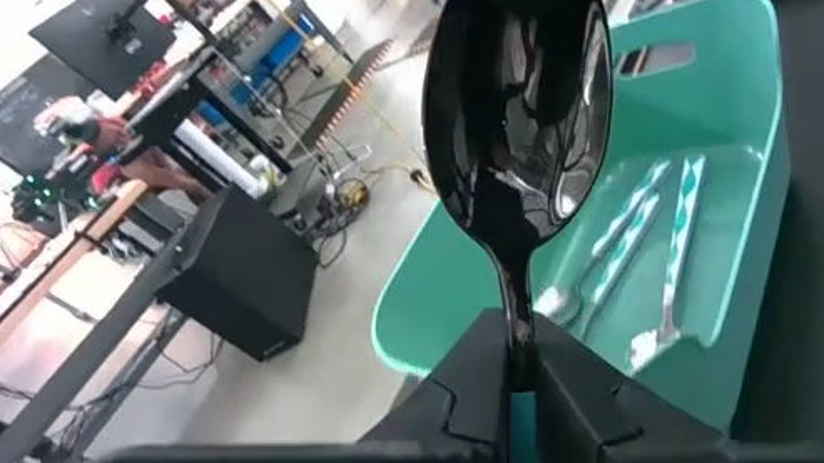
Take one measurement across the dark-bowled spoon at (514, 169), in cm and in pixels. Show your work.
Actual span ≈ 3.1 cm
Endpoints: (424, 142), (587, 192)
Apparent span = sqrt((587 - 424)^2 + (192 - 142)^2) = 170 px
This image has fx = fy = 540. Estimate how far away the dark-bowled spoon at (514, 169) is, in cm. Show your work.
Distance = focal length * actual span / apparent span = 540 * 3.1 / 170 = 9.8 cm
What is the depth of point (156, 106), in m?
2.770
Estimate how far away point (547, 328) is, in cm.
9.5
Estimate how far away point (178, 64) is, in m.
3.006
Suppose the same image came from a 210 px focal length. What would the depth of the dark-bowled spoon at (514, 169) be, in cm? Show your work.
Distance = focal length * actual span / apparent span = 210 * 3.1 / 170 = 3.8 cm
